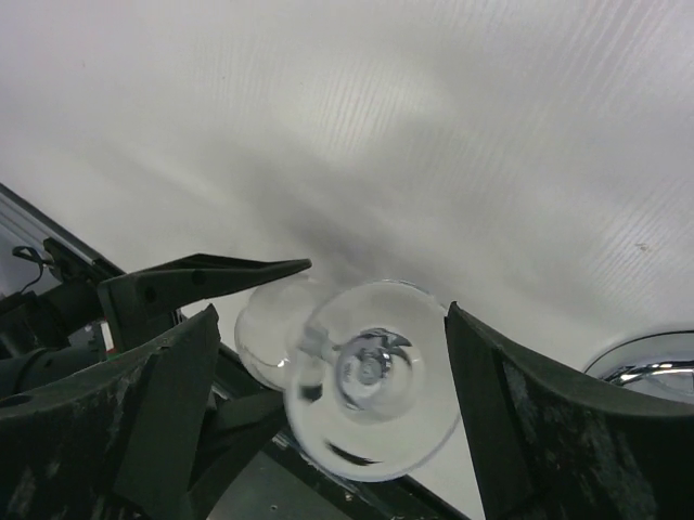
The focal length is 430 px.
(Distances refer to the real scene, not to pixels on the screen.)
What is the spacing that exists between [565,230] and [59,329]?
548 mm

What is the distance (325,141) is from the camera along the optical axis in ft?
0.972

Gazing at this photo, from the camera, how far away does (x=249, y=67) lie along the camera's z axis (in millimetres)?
298

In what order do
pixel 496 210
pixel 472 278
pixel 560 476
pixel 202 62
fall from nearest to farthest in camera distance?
pixel 560 476, pixel 496 210, pixel 472 278, pixel 202 62

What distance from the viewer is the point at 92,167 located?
45.2 cm

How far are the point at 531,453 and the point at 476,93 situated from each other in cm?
20.5

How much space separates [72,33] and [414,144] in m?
0.330

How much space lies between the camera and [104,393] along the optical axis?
0.263 ft

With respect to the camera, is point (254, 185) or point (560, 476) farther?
point (254, 185)

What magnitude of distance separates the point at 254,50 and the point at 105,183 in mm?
264

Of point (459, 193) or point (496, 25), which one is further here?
point (459, 193)

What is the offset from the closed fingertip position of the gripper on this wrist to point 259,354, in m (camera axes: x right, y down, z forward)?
(-0.049, 0.036, 0.109)

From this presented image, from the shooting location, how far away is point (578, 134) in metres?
0.220

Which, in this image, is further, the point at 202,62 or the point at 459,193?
the point at 202,62

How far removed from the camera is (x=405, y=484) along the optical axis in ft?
1.466

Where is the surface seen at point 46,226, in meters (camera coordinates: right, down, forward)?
(-0.410, -0.048, 0.567)

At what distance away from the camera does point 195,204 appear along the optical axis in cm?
39.5

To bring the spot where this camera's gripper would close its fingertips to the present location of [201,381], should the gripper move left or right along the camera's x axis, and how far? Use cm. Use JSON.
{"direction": "left", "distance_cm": 3.9}

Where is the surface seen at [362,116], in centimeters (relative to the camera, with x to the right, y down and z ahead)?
(0.8, -9.4, 27.4)

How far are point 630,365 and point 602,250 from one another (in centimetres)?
7.3

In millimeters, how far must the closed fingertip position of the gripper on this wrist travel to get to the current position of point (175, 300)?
101

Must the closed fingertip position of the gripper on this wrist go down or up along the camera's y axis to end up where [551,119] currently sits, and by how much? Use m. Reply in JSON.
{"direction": "up", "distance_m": 0.095}

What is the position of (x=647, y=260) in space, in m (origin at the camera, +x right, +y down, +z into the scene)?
(0.164, -0.001, 0.231)

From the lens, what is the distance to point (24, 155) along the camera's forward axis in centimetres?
51.2

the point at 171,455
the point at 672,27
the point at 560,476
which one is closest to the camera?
the point at 560,476

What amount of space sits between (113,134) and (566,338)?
1.413ft

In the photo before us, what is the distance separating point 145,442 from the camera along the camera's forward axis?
3.71 inches
